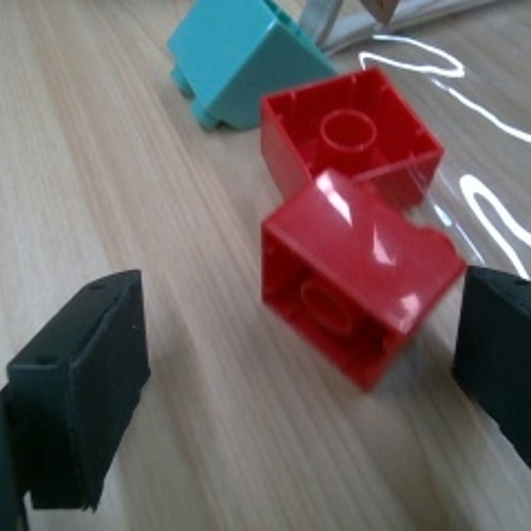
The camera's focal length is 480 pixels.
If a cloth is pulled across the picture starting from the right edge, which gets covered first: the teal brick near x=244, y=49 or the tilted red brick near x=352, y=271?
The tilted red brick.

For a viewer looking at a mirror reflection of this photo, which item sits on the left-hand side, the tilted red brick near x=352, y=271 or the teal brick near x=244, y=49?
The tilted red brick.

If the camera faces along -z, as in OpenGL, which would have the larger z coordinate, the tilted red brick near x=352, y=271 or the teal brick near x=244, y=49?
The tilted red brick.

